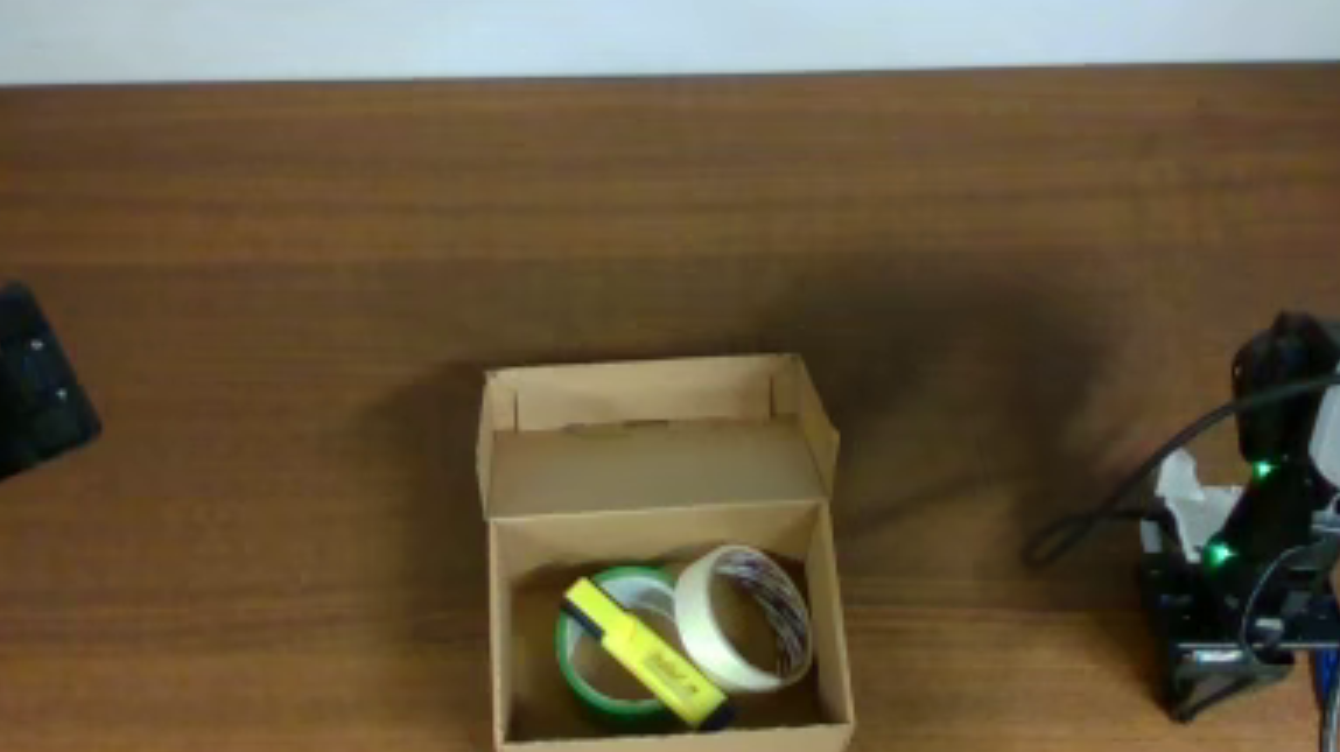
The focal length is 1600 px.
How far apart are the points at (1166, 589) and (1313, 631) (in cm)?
7.9
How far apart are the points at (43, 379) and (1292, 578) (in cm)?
60.3
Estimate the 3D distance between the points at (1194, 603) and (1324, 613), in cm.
7.2
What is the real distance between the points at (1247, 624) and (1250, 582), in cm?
2.9
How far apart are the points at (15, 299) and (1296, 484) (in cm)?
58.4
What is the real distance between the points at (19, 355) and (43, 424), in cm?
2.9
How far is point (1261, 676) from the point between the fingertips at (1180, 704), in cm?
8.3
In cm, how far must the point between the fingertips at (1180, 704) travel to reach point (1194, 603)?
10.2
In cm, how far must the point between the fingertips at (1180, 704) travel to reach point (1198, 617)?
10.3
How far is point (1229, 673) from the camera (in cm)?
85.5
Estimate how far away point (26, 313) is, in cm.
62.9
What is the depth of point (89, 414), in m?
0.63
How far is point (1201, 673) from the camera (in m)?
0.85
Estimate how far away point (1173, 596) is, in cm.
86.0
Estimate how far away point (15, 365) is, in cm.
62.6
